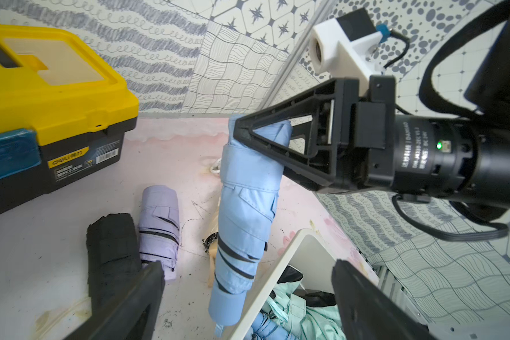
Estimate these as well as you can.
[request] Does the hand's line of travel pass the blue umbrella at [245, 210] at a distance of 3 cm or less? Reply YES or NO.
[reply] YES
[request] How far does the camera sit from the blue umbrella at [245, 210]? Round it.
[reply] roughly 15 cm
